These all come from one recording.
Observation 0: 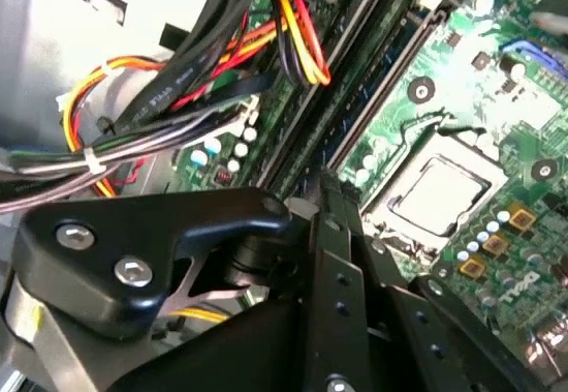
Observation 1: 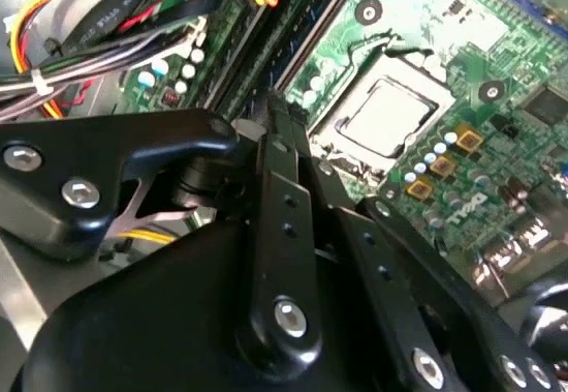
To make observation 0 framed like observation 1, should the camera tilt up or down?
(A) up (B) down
B
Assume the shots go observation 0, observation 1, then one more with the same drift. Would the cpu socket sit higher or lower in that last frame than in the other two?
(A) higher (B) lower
A
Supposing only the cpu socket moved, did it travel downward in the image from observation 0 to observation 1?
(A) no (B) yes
A
